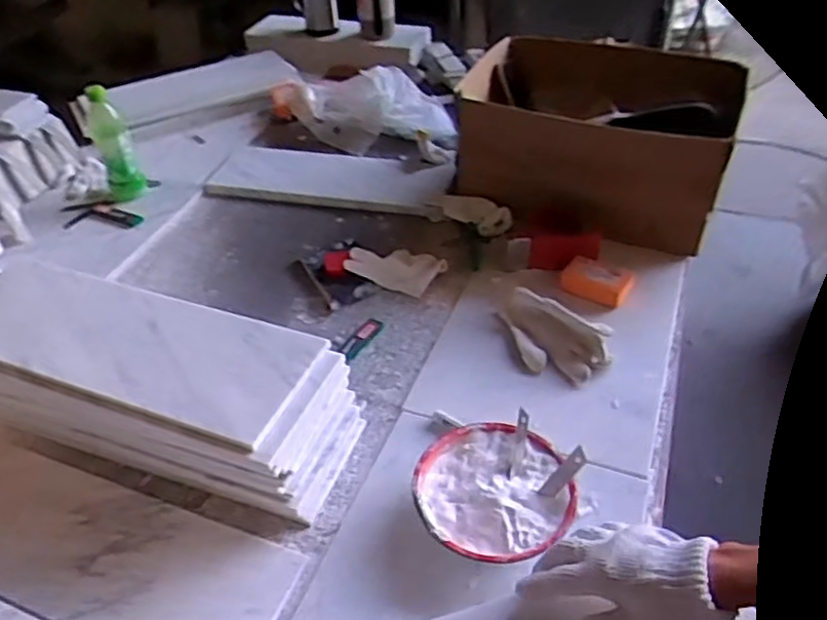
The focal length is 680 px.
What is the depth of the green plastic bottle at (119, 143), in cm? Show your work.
Edge pixels: (93, 84), (132, 200)
Physical size ≈ 22.4 cm
Size in pixels = √((132 − 93)² + (200 − 84)²) = 122 px
Distance = focal length × physical size ÷ size in pixels = 680 × 22.4 ÷ 122 = 124.9 cm
